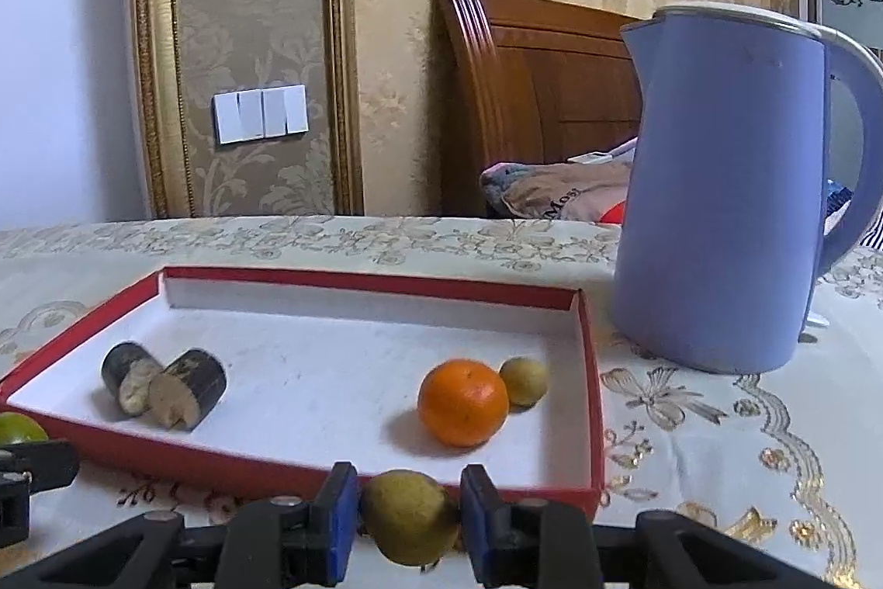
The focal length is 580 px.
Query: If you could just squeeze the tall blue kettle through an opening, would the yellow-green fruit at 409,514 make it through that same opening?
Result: yes
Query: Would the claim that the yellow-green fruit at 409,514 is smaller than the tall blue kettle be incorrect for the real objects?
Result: no
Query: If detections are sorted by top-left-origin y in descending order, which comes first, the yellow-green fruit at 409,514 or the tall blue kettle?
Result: the yellow-green fruit
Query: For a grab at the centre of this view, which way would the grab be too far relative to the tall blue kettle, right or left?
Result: left
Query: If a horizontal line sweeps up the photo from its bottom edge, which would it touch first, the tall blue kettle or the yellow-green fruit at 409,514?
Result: the yellow-green fruit
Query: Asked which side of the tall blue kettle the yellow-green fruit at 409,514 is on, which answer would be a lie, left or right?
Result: right
